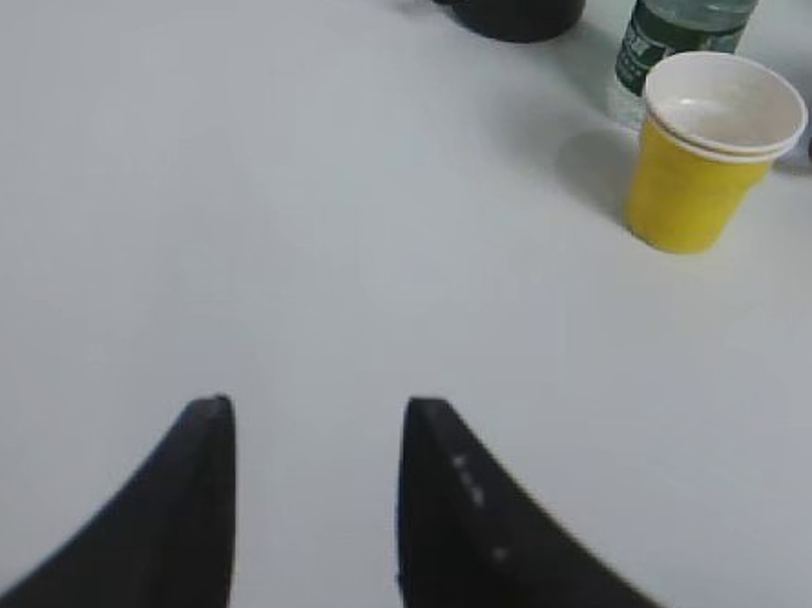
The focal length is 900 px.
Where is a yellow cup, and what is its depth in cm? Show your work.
Location: (707, 152)
Opposite edges: (702, 252), (733, 55)
Apparent size = √((733 − 702)² + (252 − 55)²) = 199 px
Real size ≈ 9.9 cm
Distance from the camera = focal length × real size ÷ apparent size = 900 × 9.9 ÷ 199 = 44.8 cm
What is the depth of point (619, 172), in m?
0.509
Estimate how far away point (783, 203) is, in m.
0.492
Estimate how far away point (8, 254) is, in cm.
45.9
